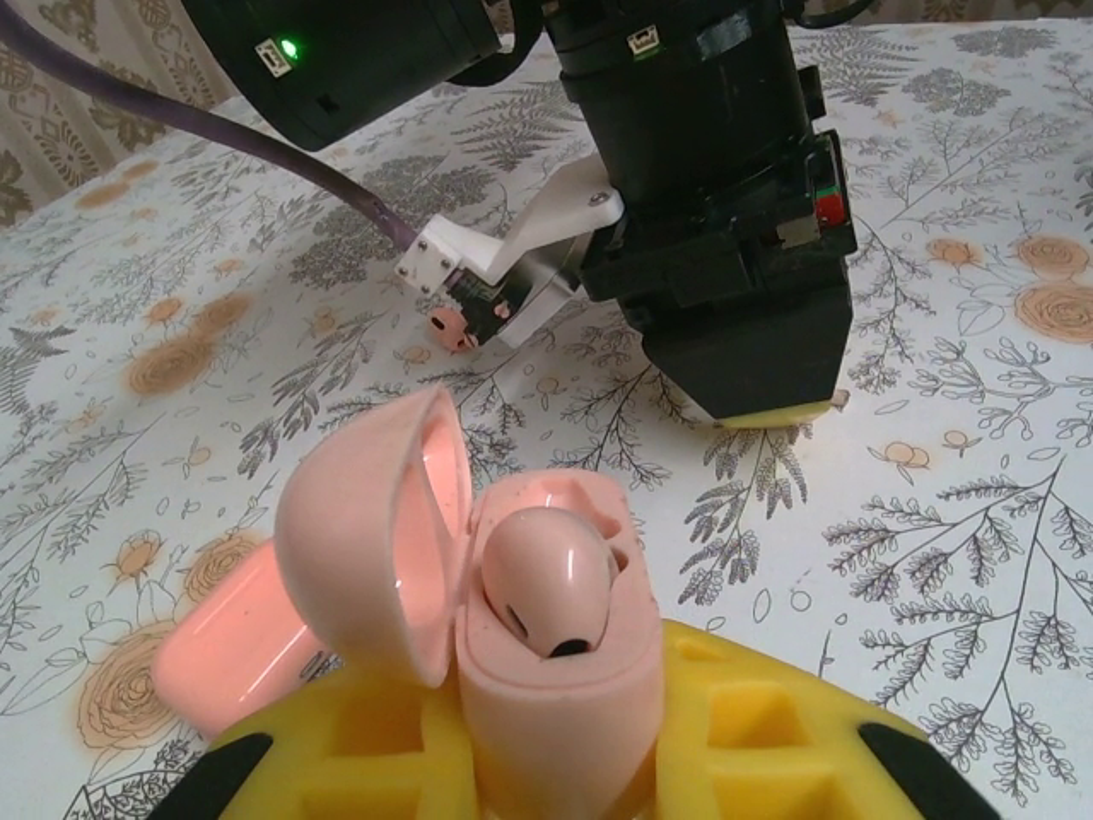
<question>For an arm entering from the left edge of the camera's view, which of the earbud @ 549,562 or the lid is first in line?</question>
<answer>the lid</answer>
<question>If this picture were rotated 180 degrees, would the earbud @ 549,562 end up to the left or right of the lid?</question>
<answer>left</answer>
